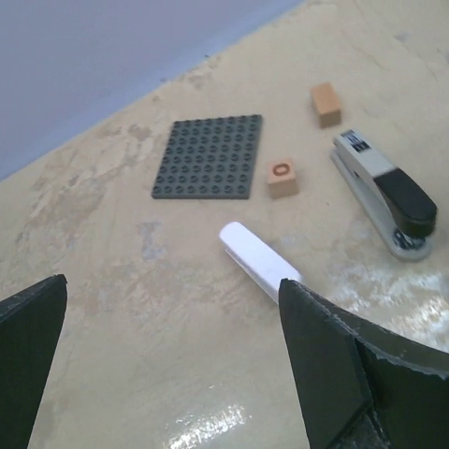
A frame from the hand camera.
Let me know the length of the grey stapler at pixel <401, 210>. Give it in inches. About 5.8 in, I think.
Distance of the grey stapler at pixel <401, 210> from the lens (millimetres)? 303 mm or so.
